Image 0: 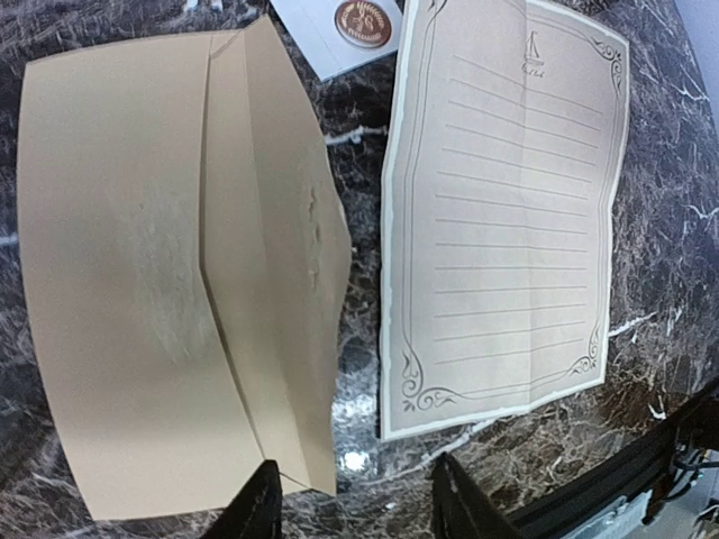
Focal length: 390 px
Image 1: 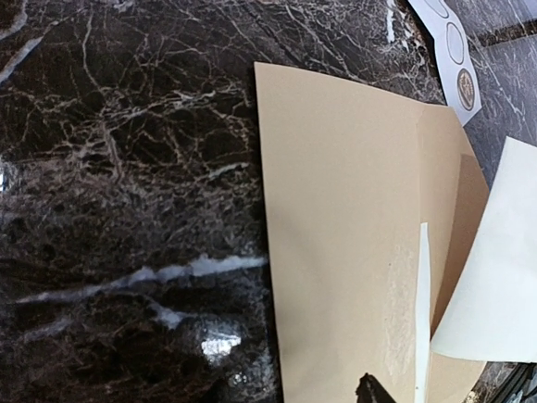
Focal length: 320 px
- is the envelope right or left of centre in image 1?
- right
